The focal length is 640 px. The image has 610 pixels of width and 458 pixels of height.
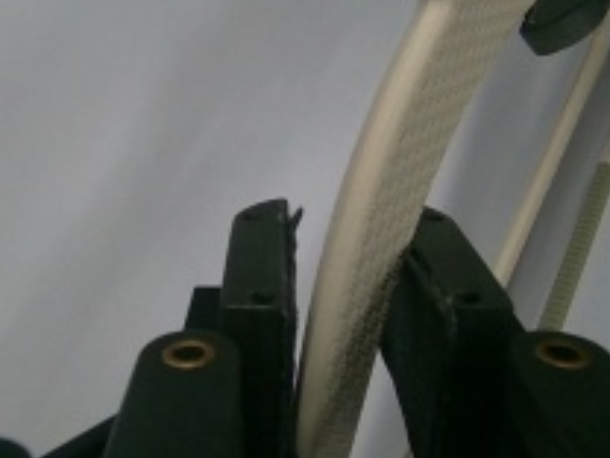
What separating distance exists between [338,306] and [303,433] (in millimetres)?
18

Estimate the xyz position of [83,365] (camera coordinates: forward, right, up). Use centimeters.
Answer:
(17.1, -6.0, -3.7)

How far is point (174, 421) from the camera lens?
0.204ft

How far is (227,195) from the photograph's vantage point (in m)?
0.198

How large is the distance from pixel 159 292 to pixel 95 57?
9.0 cm

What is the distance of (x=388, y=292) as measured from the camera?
9.2 cm

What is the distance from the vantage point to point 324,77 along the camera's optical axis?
0.221 meters

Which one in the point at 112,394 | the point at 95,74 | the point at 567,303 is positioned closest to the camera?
the point at 112,394

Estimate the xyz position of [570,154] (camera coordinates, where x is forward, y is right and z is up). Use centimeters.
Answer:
(21.7, 8.8, 2.5)

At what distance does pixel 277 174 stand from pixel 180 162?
31 mm

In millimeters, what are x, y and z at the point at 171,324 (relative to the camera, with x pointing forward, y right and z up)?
(178, -38, -27)

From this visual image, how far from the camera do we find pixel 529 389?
6.7 cm

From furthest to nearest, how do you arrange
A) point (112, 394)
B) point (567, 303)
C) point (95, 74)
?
point (95, 74), point (567, 303), point (112, 394)

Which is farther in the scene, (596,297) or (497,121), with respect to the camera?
(497,121)

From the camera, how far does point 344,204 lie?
7.8cm

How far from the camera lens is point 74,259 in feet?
0.604

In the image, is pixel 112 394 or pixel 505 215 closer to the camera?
pixel 112 394

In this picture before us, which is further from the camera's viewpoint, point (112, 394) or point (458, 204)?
point (458, 204)

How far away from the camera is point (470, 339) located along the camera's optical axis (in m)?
0.076

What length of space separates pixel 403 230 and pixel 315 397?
0.026 meters

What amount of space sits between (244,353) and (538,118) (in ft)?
0.577

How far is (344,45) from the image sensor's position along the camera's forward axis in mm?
229
